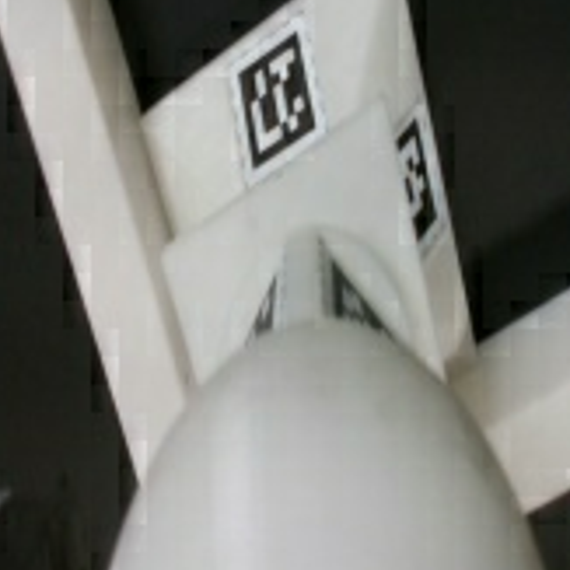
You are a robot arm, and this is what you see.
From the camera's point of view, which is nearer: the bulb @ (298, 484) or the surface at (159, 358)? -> bulb @ (298, 484)
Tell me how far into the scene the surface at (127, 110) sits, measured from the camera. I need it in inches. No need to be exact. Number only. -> 7
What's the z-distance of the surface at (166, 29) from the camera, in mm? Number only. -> 177
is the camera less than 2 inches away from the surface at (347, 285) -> no
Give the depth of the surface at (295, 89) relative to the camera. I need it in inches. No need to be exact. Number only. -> 6
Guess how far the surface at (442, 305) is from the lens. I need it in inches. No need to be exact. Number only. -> 7
